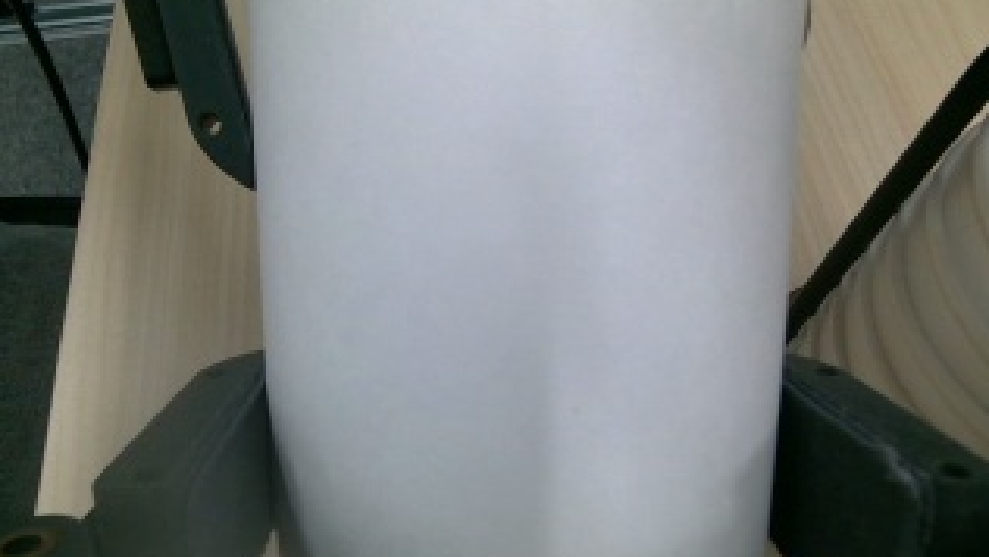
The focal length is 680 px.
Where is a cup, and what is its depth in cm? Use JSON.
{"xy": [524, 214], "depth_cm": 6.5}
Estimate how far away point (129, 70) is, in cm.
28.4
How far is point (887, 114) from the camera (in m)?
0.273
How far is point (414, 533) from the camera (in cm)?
7.3
